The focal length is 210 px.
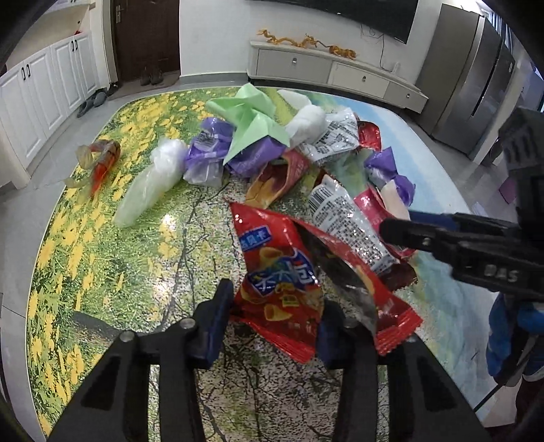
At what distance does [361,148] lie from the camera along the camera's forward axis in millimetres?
208

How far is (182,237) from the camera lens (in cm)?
14.9

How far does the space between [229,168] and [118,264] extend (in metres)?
0.115

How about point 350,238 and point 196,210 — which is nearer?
point 350,238

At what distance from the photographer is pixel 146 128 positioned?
22.7 centimetres

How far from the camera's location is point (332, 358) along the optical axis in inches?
2.46

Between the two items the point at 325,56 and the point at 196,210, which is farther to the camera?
the point at 325,56

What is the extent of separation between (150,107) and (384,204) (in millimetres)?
363

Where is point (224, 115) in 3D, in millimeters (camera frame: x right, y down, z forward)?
(-37, -93, 151)

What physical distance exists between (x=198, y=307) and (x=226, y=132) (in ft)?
0.435

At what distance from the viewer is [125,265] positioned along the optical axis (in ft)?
0.425

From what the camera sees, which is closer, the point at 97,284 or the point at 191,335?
the point at 191,335

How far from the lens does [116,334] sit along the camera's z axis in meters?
0.101

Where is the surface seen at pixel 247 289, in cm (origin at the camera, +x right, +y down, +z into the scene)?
(-1.1, 3.0, 10.1)

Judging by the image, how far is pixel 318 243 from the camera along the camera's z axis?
0.080 meters

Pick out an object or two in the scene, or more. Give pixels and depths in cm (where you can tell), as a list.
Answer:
- TV console [326, 71]: 129.3 cm
- fridge [473, 85]
- glossy landscape-print table [102, 272]: 12.2 cm
- red chip bag [272, 265]: 8.9 cm
- green bag [248, 119]: 14.6 cm
- blue sleeve [503, 340]

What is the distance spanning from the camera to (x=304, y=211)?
0.174 meters

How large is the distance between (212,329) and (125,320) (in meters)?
0.086
